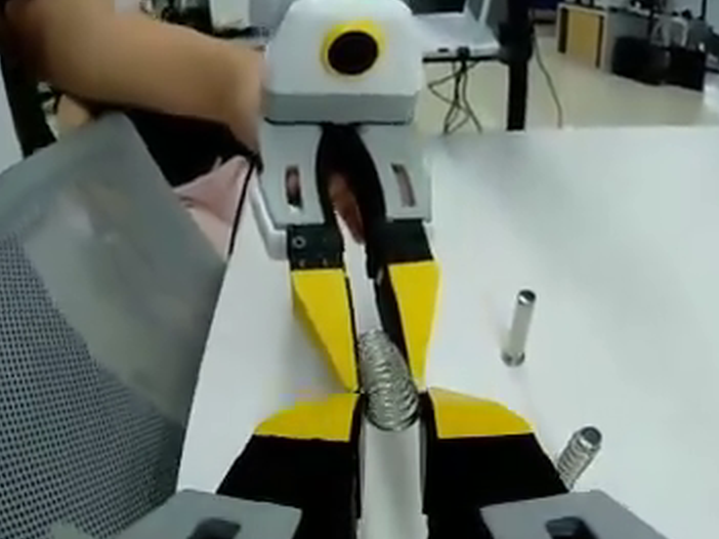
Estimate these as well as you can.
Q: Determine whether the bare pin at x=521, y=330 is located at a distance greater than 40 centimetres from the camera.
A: No.
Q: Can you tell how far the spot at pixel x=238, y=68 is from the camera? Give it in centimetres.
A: About 24.7 centimetres.
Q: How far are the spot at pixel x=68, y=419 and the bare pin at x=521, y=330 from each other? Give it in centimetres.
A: About 28.0 centimetres.
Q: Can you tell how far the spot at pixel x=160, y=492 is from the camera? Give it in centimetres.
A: About 23.3 centimetres.
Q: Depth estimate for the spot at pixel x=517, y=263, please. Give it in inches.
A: About 14.6 inches.
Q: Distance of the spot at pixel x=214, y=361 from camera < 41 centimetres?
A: Yes.
